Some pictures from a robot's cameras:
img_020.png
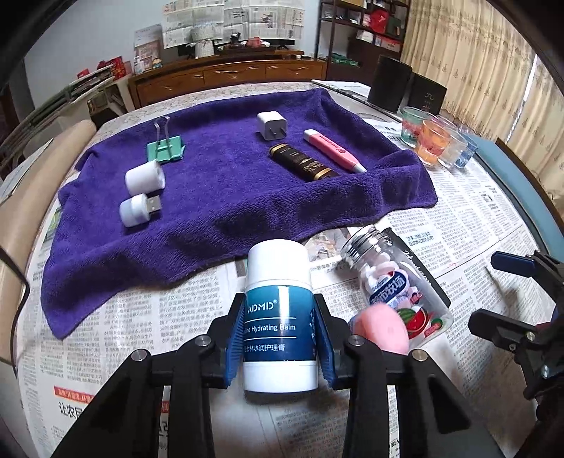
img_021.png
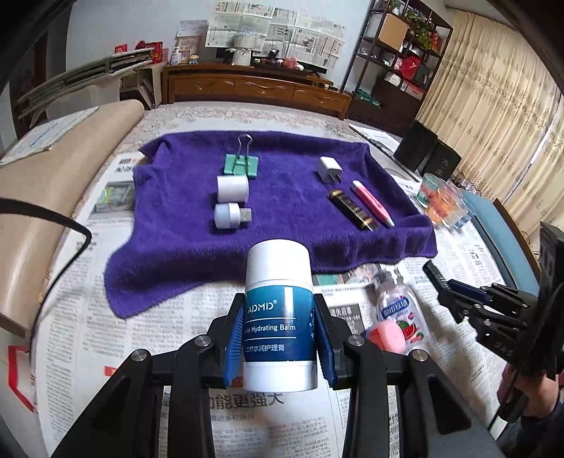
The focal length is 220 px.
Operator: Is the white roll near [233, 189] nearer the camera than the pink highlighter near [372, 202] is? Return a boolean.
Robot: true
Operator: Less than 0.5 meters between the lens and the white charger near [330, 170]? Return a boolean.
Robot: true
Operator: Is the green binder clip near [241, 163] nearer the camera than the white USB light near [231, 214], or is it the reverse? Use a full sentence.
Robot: Of the green binder clip near [241, 163] and the white USB light near [231, 214], the lower depth value goes to the white USB light.
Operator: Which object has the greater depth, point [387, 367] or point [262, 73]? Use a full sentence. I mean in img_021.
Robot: When point [387, 367] and point [262, 73] are compared by camera distance, the farther is point [262, 73].
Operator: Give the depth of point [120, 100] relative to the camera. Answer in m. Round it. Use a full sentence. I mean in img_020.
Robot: The z-distance from the camera to point [120, 100] is 1.16 meters.
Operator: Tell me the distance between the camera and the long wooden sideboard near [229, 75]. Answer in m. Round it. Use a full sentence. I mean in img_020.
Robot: The long wooden sideboard near [229, 75] has a depth from the camera of 1.44 meters.
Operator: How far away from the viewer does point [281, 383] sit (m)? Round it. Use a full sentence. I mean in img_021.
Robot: The camera sees point [281, 383] at a depth of 0.08 meters.
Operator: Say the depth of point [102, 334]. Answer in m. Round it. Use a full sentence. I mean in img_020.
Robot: The distance between the lens and point [102, 334] is 0.11 meters.
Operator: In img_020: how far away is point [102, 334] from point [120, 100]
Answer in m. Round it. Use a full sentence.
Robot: From point [120, 100] to point [102, 334] it is 2.07 meters.
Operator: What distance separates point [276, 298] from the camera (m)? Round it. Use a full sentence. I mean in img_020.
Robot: The distance between the lens and point [276, 298] is 0.09 meters.
